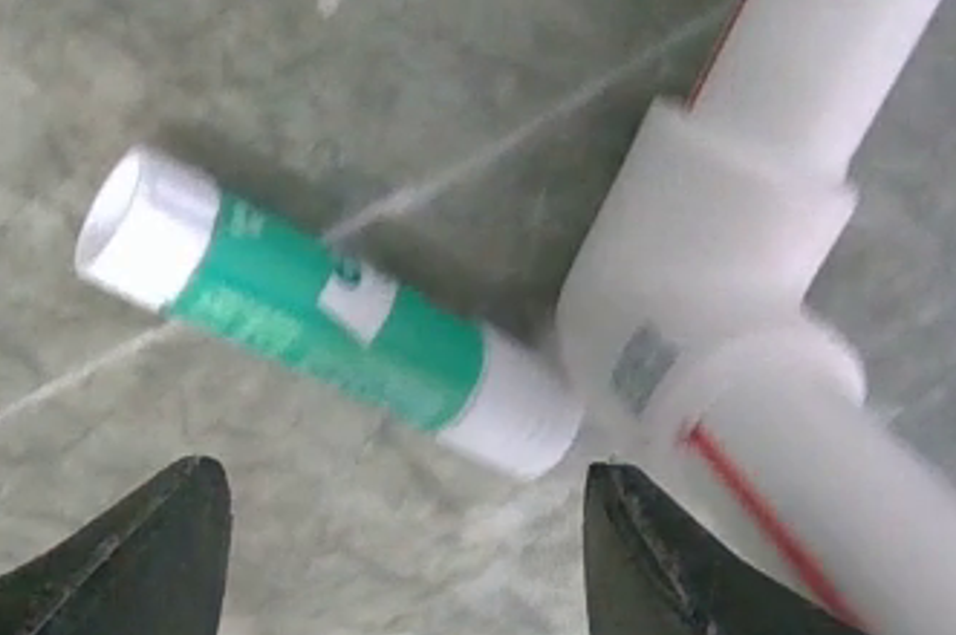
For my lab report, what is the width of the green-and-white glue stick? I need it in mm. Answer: Approximately 18 mm.
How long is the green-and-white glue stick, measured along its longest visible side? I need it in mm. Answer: Approximately 83 mm.
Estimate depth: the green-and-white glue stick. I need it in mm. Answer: Approximately 168 mm.
